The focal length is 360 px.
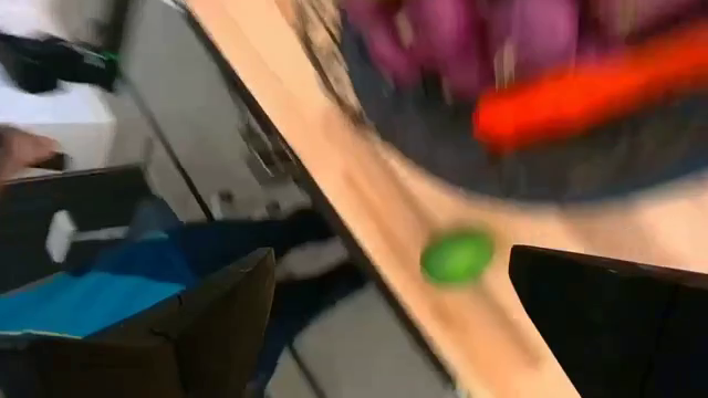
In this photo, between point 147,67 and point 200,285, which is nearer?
point 200,285

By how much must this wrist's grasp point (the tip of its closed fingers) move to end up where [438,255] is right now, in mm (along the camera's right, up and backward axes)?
(57, -31, -202)

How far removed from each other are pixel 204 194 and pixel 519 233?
2151 millimetres

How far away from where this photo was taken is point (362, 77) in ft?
1.158

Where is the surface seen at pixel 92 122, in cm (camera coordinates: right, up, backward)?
(-194.6, 55.5, -256.1)

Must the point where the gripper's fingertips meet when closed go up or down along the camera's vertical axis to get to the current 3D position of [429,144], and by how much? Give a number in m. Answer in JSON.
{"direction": "up", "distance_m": 0.068}

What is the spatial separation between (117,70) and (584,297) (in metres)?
0.817

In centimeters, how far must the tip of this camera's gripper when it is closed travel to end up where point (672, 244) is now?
25.6

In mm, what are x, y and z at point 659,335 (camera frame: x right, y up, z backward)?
(52, -24, -61)

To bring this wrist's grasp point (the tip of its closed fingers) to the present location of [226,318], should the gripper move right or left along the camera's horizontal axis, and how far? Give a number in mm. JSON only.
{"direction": "left", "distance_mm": 39}

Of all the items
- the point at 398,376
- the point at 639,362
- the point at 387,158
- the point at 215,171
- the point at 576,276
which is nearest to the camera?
the point at 639,362

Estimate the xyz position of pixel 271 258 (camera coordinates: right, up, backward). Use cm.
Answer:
(-2.5, -1.7, -10.1)

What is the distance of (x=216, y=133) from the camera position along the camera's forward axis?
196.5 cm

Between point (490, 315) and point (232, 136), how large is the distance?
1.795 meters

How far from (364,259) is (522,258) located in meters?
0.325

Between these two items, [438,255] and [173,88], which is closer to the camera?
[438,255]

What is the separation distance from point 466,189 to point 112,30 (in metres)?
0.680

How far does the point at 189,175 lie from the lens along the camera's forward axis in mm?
2220

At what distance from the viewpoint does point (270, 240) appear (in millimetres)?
856

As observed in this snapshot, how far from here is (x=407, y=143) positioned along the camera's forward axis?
345 millimetres

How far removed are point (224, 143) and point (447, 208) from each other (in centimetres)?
183.0

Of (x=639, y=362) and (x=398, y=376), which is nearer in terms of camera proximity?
(x=639, y=362)

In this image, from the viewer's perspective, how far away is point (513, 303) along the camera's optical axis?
327 mm

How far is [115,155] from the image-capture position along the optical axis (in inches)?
109.57

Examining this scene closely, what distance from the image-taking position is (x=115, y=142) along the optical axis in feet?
8.976

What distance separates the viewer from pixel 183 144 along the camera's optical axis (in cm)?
218.6

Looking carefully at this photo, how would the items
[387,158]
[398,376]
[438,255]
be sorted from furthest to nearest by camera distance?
1. [398,376]
2. [387,158]
3. [438,255]
